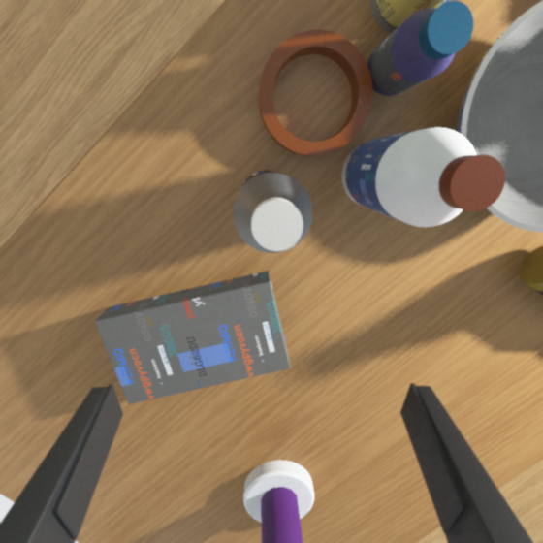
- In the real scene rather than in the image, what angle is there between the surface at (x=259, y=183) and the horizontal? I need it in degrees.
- 64°
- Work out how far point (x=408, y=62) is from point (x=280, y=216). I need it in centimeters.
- 16.1 cm
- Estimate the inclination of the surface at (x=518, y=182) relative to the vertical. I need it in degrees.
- 52°
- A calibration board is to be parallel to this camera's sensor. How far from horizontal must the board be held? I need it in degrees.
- 17°
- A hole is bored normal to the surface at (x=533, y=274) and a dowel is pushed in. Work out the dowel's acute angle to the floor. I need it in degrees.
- 0°
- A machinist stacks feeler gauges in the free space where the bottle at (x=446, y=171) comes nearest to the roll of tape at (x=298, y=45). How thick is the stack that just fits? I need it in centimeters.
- 1.1 cm
